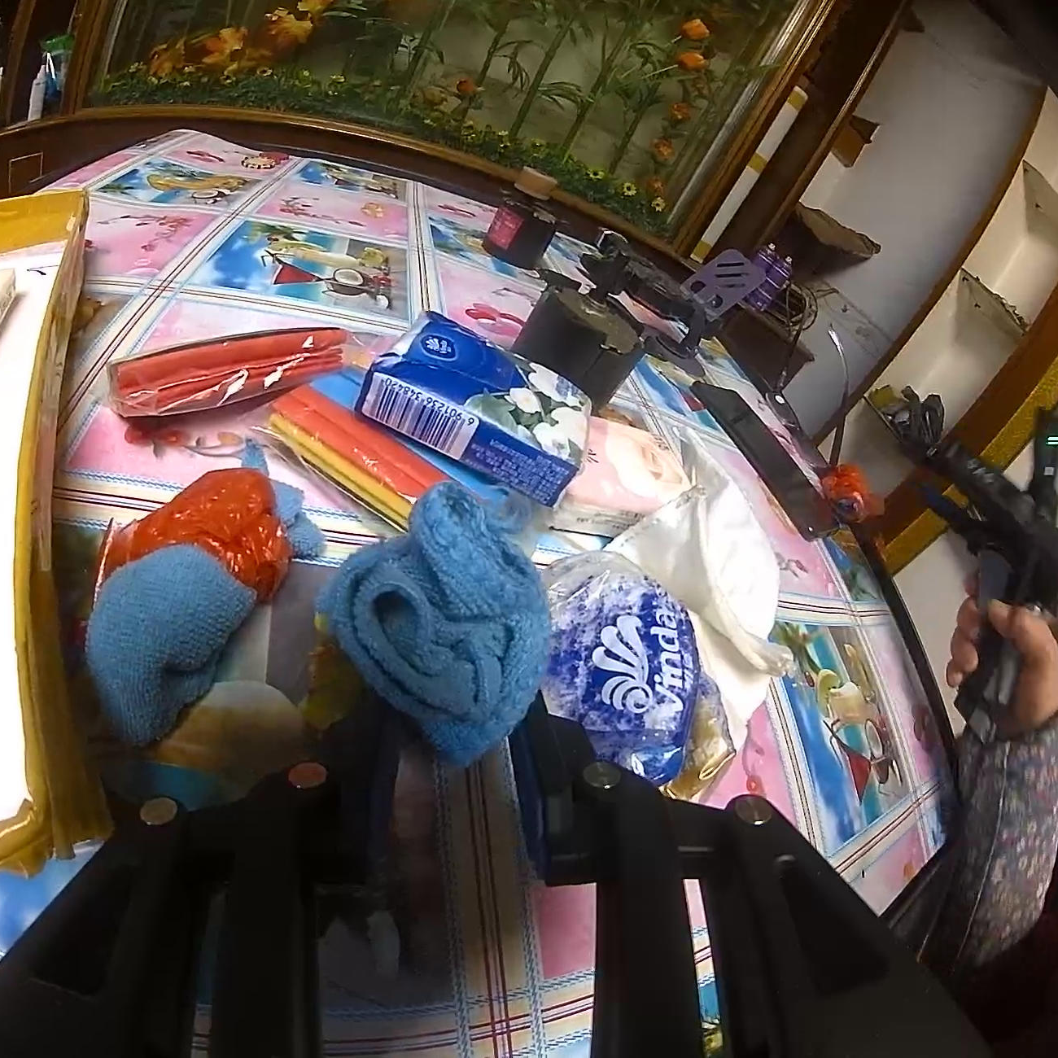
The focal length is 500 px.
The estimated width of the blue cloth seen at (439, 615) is 4 centimeters.
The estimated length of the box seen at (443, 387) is 7 centimeters.
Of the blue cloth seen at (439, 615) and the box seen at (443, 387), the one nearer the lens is the blue cloth.
